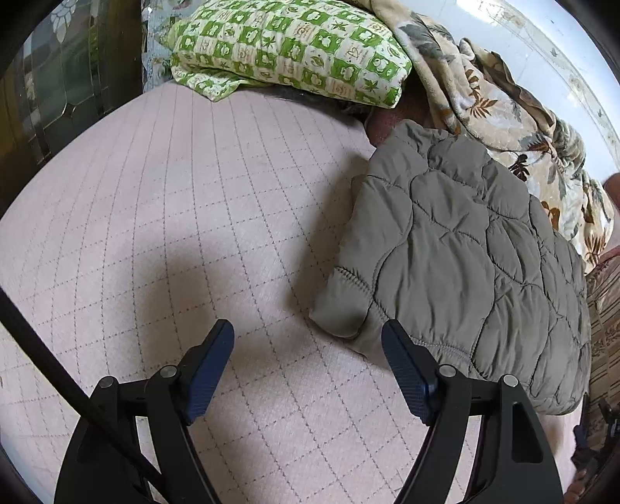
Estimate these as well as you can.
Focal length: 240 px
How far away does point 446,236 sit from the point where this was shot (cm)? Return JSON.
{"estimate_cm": 17}
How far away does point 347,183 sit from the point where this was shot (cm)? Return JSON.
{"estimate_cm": 32}
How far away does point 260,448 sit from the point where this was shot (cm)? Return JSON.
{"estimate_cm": 13}
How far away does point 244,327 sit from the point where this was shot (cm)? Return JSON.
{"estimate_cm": 18}
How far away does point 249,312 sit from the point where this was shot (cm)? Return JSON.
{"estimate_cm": 19}
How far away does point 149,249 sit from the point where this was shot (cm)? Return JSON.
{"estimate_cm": 19}
